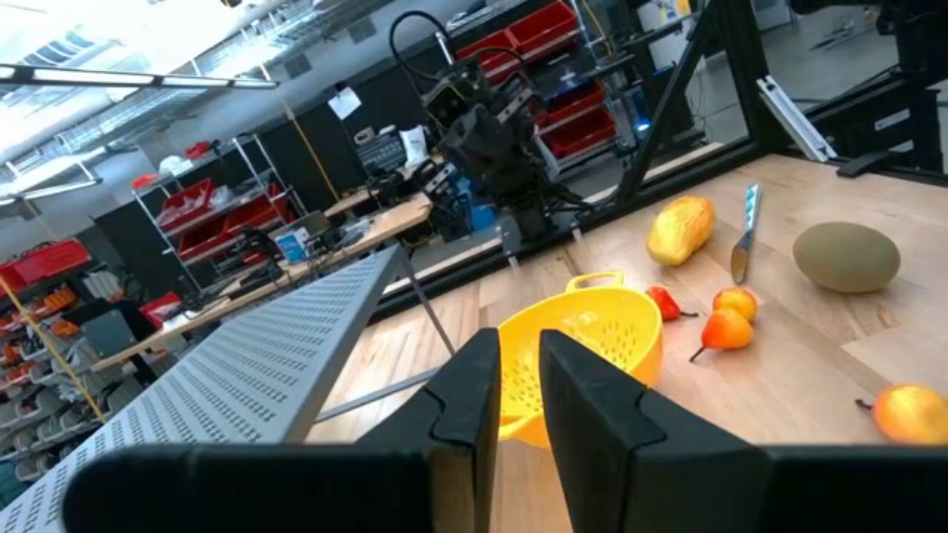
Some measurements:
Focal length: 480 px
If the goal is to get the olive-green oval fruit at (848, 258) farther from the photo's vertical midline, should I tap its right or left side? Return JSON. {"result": "left"}
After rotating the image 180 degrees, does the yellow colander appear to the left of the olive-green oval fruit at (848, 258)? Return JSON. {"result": "no"}
